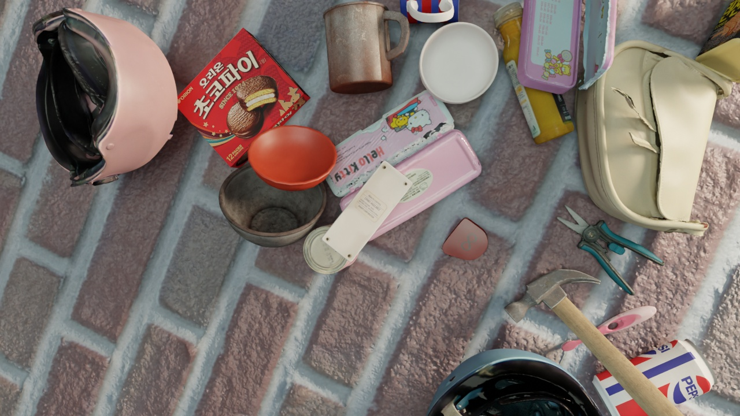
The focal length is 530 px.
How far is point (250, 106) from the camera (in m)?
0.768
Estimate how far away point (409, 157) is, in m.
0.712
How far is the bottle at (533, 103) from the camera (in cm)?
70.8
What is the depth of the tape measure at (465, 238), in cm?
74.7
